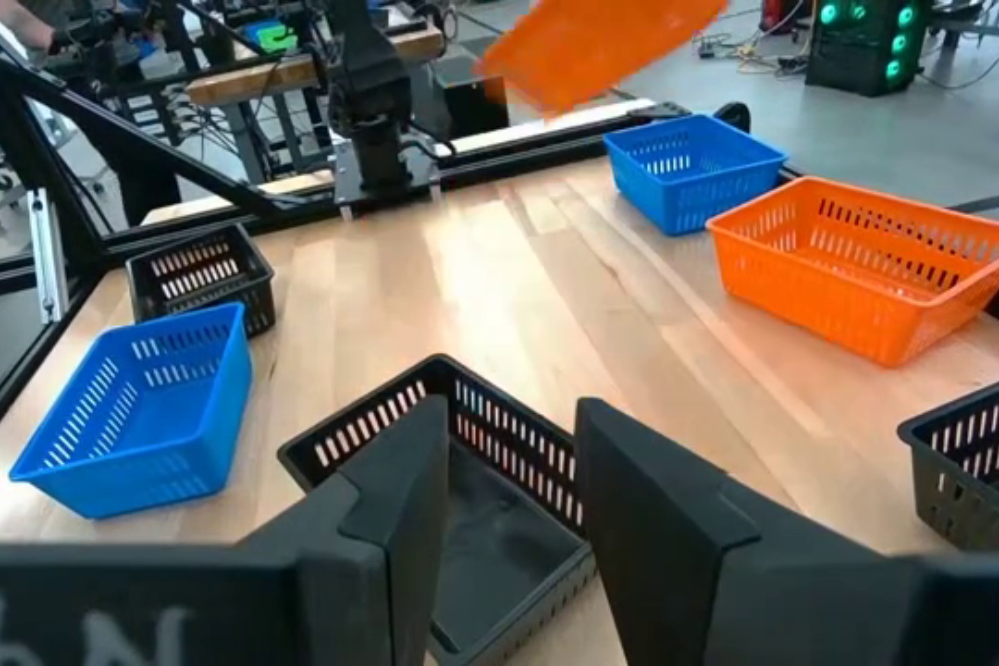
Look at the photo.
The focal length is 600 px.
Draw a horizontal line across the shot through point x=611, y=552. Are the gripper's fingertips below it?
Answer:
no
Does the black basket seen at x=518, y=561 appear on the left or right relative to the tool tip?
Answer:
right
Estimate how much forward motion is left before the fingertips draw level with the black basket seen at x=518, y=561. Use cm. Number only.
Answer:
14.4
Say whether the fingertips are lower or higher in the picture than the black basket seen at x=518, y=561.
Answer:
higher
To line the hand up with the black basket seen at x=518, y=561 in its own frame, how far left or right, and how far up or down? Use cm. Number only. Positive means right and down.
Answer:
[2.2, 15.6]
